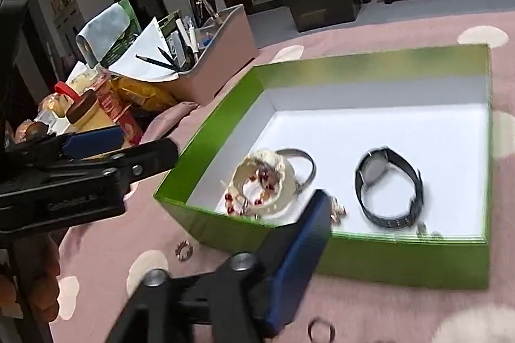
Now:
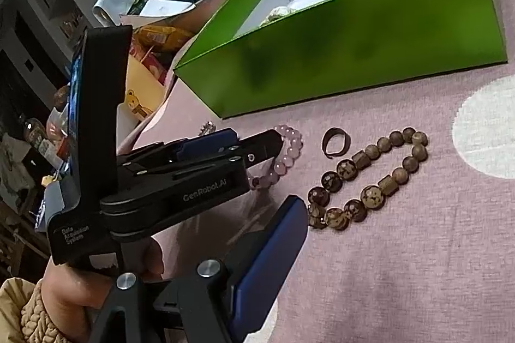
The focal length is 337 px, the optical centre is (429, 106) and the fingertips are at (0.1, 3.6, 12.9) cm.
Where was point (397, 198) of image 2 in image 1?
out of view
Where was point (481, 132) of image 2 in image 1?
out of view
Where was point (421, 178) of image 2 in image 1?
out of view
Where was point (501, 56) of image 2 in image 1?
[483, 285]
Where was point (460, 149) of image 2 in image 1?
out of view
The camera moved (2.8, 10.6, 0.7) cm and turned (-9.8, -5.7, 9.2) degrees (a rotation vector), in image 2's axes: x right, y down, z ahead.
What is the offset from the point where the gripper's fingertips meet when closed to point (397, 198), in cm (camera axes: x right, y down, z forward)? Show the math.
In image 1: out of view, so can't triangulate
Depth by eye ≈ 16.9 cm
Right of the camera = (x - centre x) * depth / focal length = (397 - 429) * 16.9 / 337 = -1.6 cm
Down from the camera = (y - centre y) * depth / focal length = (198 - 106) * 16.9 / 337 = 4.6 cm
From the fingertips = (right, down, depth) - fingertips = (-1.6, 4.6, 16.9) - (0.1, 3.6, 12.9) = (-1.7, 1.0, 4.0) cm
If I closed now, would that point be between the fingertips? no
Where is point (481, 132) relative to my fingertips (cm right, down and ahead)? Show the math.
In image 1: out of view, so can't triangulate
Depth by eye ≈ 17.8 cm
Right of the camera = (x - centre x) * depth / focal length = (481 - 429) * 17.8 / 337 = 2.7 cm
Down from the camera = (y - centre y) * depth / focal length = (132 - 106) * 17.8 / 337 = 1.4 cm
From the fingertips = (right, down, depth) - fingertips = (2.7, 1.4, 17.8) - (0.1, 3.6, 12.9) = (2.6, -2.2, 4.9) cm
If I closed now, would that point be between the fingertips? no
